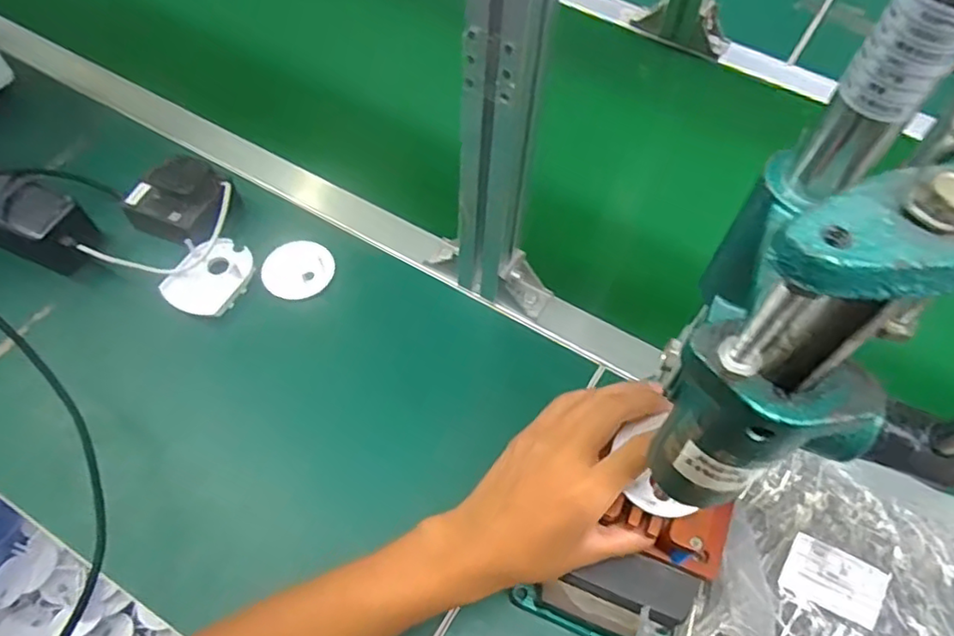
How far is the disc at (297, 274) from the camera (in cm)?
56.4
